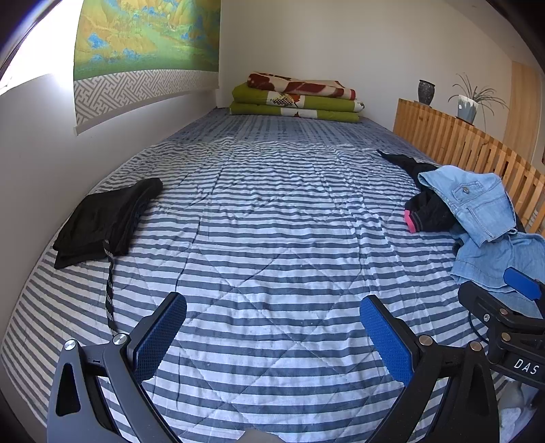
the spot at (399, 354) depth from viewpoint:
61 millimetres
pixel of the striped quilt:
(266, 239)
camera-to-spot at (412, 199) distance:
402 millimetres
